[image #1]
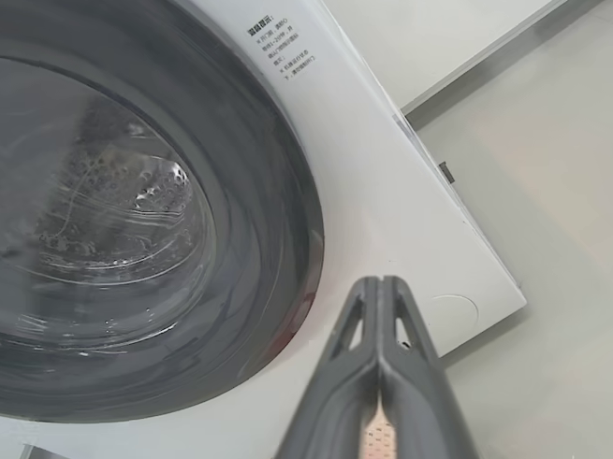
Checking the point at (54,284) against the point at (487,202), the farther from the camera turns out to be the point at (487,202).
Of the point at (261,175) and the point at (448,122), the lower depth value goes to the point at (261,175).
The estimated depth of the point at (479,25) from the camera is 95.8 cm.
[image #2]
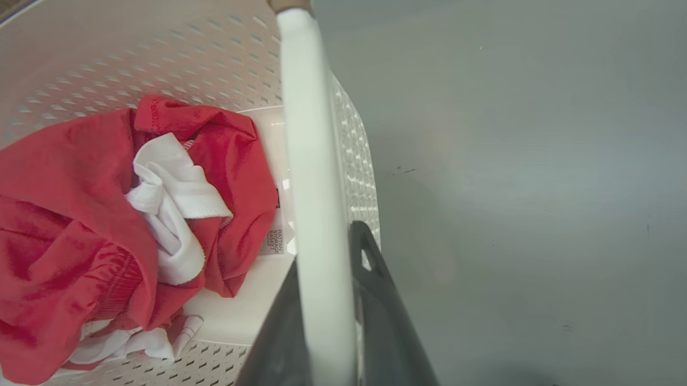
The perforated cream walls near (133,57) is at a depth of 20.1 cm.
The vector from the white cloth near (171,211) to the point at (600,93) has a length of 38.6 cm.
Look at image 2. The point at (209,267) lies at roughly 22.3 cm from the camera.
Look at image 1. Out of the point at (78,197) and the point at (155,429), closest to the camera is the point at (78,197).
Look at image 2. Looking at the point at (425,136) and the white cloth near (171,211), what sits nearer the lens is the white cloth near (171,211).
